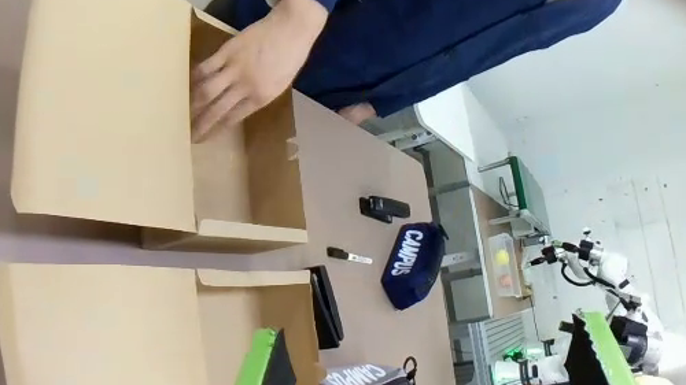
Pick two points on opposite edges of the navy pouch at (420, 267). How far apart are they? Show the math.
Real size ≈ 11.2 cm
Edges: (388, 256), (438, 274)
Size in the image = √((438 - 388)² + (274 - 256)²) = 53 px
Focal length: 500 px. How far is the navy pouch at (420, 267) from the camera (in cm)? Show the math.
Distance from the camera = focal length × real size / size in the image = 500 × 11.2 / 53 = 105.7 cm
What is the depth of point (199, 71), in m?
0.471
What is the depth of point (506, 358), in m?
2.155
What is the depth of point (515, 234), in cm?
220.0
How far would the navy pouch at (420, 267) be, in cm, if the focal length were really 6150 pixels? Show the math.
Distance from the camera = focal length × real size / size in the image = 6150 × 11.2 / 53 = 1299.6 cm
